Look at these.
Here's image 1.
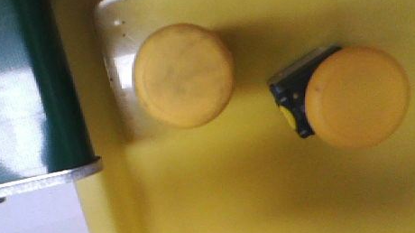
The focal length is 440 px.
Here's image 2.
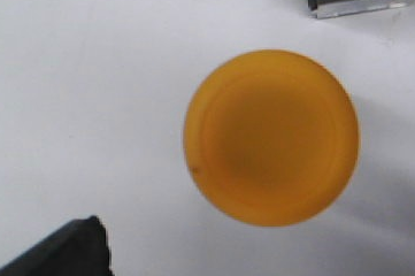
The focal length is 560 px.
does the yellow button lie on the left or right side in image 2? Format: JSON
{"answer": "right"}
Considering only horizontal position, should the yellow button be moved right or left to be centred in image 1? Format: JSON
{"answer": "left"}
